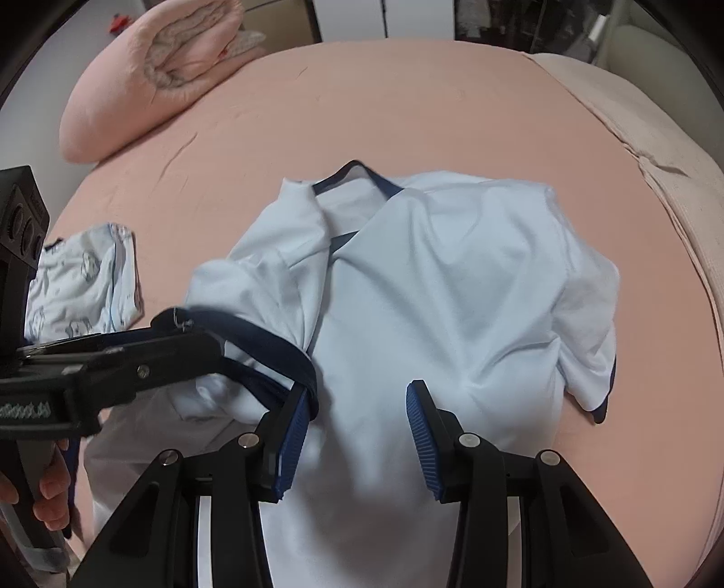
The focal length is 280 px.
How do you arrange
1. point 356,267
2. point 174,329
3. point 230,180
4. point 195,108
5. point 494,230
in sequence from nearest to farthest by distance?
point 174,329 → point 494,230 → point 356,267 → point 230,180 → point 195,108

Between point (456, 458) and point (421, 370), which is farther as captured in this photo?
point (421, 370)

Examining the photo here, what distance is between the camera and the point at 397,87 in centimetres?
32.6

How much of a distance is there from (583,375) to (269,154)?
348 millimetres

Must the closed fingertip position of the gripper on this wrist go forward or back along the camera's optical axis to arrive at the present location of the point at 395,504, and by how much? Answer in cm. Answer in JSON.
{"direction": "back", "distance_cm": 2.5}

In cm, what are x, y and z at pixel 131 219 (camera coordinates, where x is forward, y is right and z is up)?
(27.2, -32.2, 13.1)

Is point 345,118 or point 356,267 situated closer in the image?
point 356,267

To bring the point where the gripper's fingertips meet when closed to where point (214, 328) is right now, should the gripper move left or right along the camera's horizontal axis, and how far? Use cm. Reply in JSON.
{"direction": "left", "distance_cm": 5.8}

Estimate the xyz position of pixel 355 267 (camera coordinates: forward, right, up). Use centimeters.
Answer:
(13.5, -0.3, 2.2)

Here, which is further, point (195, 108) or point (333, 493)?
point (195, 108)

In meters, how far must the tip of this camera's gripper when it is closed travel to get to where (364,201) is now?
0.119

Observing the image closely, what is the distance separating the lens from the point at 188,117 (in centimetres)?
43.1

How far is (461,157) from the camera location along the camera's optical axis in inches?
9.02

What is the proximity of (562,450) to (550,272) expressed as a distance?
0.356ft

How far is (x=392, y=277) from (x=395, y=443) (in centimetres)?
7.5

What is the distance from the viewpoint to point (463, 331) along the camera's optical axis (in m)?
0.117

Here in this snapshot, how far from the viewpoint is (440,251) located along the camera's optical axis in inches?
4.68

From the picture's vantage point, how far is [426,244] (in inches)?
4.78

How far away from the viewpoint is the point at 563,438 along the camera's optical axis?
0.400 feet

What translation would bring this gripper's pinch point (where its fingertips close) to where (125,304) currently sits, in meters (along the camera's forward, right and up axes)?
(0.064, -0.226, 0.045)

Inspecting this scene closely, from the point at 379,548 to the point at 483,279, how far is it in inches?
5.27

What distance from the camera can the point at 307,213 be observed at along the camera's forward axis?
0.134m

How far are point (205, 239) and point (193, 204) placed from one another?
0.245 feet

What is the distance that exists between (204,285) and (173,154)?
43.3cm

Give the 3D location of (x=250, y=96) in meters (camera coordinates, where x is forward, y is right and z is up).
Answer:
(0.403, -0.228, 0.441)

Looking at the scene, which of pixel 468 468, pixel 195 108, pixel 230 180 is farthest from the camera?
pixel 195 108

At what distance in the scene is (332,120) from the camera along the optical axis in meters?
0.287
